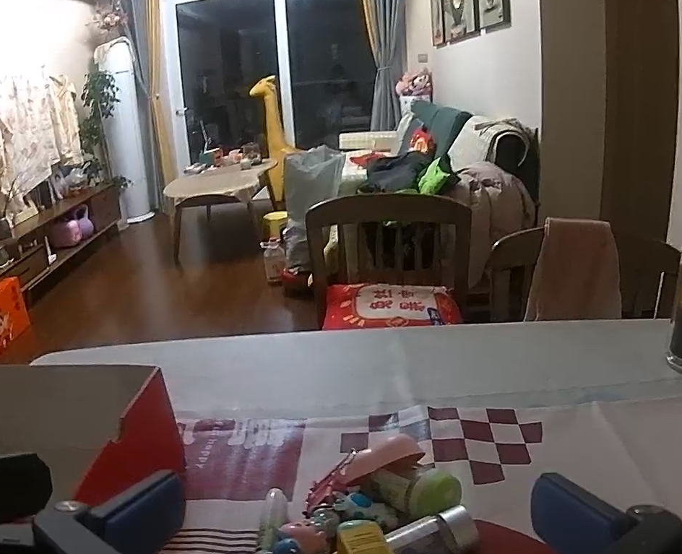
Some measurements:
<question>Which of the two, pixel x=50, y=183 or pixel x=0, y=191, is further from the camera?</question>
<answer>Pixel x=50, y=183.</answer>
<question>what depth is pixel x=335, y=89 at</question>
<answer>4.87 m.</answer>
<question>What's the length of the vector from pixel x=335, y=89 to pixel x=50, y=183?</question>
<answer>2.65 m.</answer>
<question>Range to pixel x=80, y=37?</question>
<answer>4.12 m.</answer>
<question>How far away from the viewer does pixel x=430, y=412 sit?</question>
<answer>0.55 m.</answer>
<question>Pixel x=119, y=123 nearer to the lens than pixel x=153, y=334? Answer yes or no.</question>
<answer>No.</answer>
